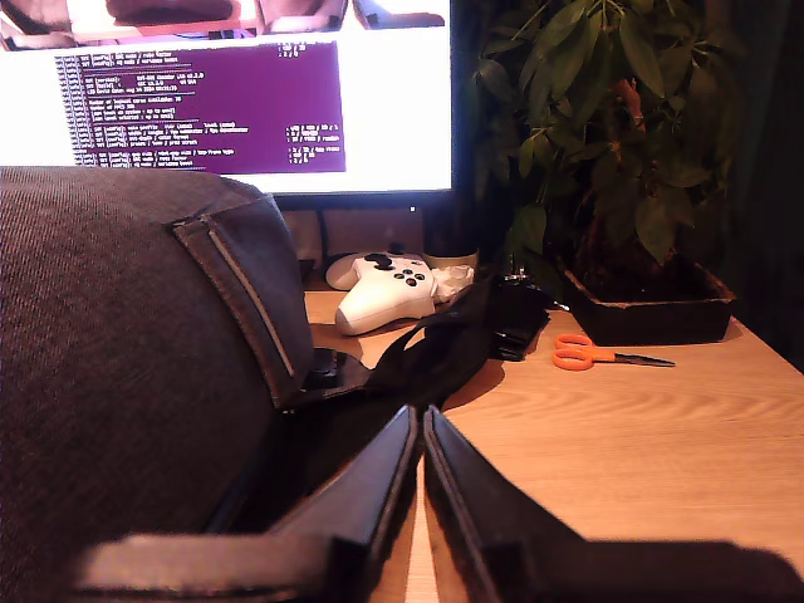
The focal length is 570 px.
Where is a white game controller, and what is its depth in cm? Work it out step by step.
Position in the image: (392, 285)
Endpoints: (346, 296), (432, 277)
Apparent size = sqrt((432 - 346)^2 + (296 - 277)^2) = 88 px
True size ≈ 9.0 cm
Depth = focal length * true size / apparent size = 570 * 9.0 / 88 = 58.3 cm
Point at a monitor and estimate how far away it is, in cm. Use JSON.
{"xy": [283, 97], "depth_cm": 54.3}
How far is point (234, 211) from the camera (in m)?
0.344
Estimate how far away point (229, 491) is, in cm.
27.5
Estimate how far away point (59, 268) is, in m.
0.228
